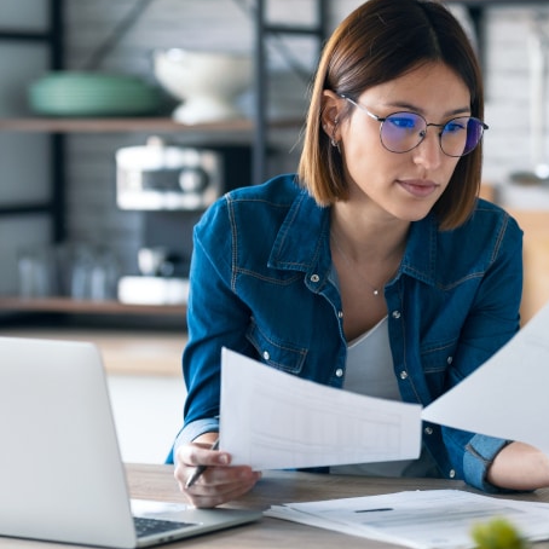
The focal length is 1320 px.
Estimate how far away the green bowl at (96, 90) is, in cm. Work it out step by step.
Opposite edges: (28, 93), (161, 93)
Actual size ≈ 36.6 cm
Size in the image = 161 - 28 = 133 px
Depth = focal length × actual size / size in the image = 1320 × 36.6 / 133 = 363.2 cm
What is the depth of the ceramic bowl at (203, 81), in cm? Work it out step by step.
Opposite edges: (154, 75), (252, 75)
Actual size ≈ 26.5 cm
Size in the image = 252 - 154 = 98 px
Depth = focal length × actual size / size in the image = 1320 × 26.5 / 98 = 356.9 cm
